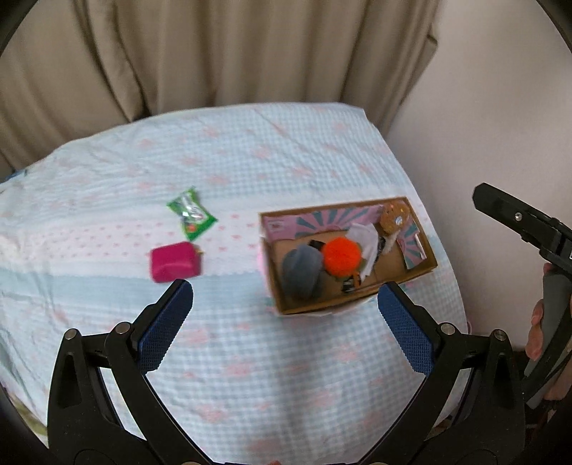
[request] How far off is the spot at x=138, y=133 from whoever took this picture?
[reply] 55.9 cm
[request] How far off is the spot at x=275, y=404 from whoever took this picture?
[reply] 29.5 cm
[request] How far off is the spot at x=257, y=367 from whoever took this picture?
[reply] 33.1 cm
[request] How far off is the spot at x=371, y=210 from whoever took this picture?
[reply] 42.8 cm
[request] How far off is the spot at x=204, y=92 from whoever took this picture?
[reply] 63.2 cm
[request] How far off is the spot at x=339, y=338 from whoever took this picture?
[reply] 37.0 cm
